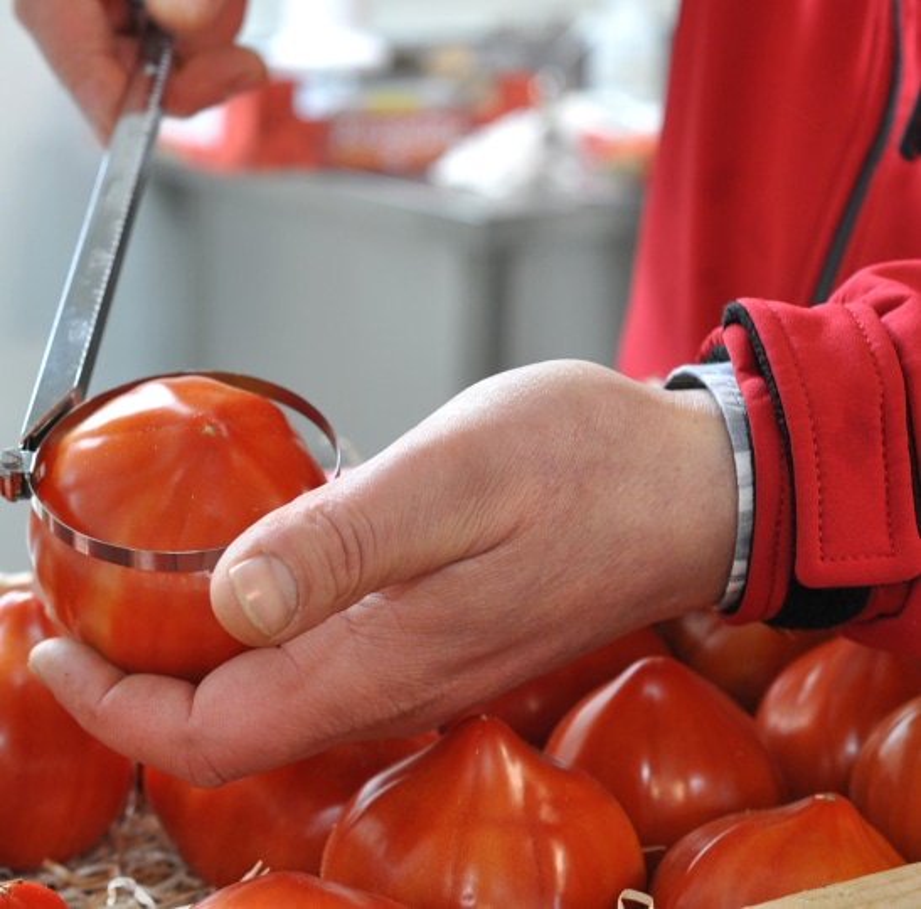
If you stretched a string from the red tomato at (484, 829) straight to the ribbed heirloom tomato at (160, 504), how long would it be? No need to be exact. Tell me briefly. Looks like 0.12 m.
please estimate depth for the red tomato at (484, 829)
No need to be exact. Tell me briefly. Roughly 0.56 m from the viewpoint.
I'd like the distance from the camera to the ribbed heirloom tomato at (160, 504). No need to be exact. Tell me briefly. That's 0.58 m.
